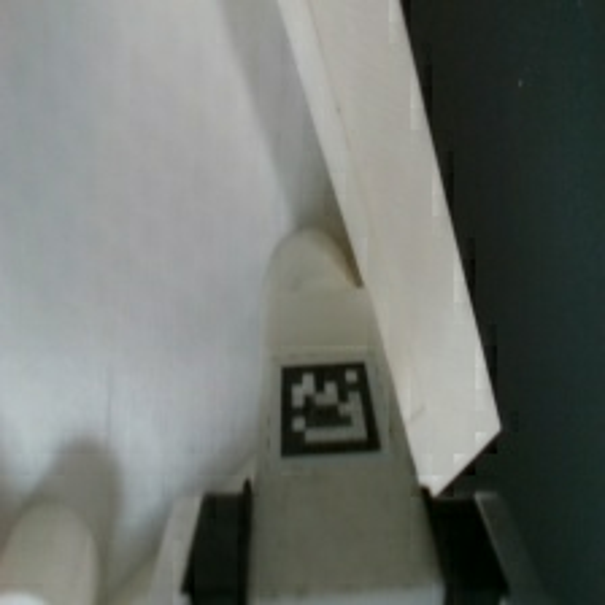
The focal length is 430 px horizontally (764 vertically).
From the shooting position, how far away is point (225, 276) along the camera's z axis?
5.89 inches

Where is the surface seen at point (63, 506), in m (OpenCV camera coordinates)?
(-0.091, 0.044, 0.160)

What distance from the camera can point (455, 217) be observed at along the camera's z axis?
0.16m

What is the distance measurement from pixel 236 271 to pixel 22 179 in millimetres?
68

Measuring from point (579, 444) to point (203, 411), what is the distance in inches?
6.33

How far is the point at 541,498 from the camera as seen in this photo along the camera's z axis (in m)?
0.19

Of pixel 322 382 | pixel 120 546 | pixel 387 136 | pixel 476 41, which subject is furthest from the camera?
pixel 120 546

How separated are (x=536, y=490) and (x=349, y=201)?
12.9 centimetres

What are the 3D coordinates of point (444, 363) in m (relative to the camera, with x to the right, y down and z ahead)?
(0.044, 0.012, 0.137)

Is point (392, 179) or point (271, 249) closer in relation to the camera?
point (392, 179)

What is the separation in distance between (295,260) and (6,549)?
11.9 centimetres

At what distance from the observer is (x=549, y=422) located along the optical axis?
0.18 meters

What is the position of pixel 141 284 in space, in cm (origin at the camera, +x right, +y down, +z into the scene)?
(-5.7, -0.2, 14.7)

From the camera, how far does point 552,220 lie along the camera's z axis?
162 mm

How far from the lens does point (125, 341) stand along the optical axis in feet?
0.49

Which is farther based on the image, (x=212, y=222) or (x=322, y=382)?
(x=212, y=222)

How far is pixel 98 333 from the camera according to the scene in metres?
0.15

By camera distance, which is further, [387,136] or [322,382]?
[387,136]

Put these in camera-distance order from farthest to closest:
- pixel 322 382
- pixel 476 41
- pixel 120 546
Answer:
pixel 120 546 > pixel 476 41 > pixel 322 382

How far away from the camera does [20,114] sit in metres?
0.13

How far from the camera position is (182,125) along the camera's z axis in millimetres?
137

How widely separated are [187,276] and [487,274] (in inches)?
4.39

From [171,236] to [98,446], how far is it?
0.06m
